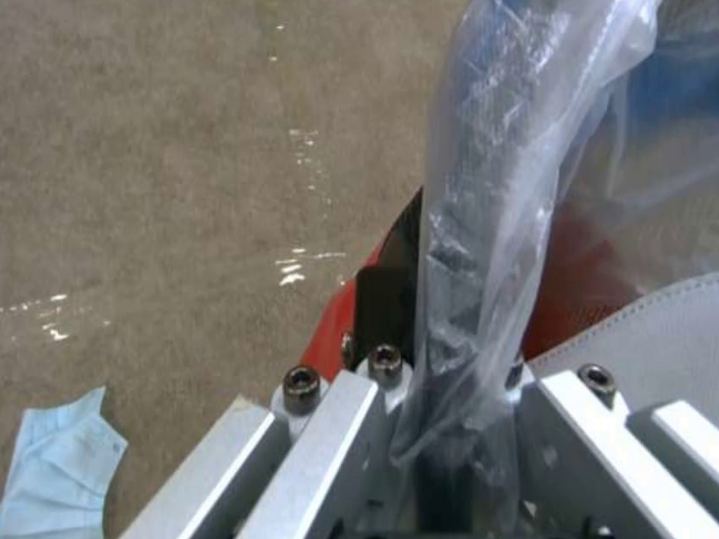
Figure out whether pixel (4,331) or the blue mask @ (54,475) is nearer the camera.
The blue mask @ (54,475), I think.

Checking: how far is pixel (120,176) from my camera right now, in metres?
That's 0.563 m.

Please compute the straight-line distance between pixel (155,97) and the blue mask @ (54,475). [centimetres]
The distance is about 42.3 cm.

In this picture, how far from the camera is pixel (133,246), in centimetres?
52.1 cm from the camera.

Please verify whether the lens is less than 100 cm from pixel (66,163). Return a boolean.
True

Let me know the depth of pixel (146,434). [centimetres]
The depth is 43.2 cm.

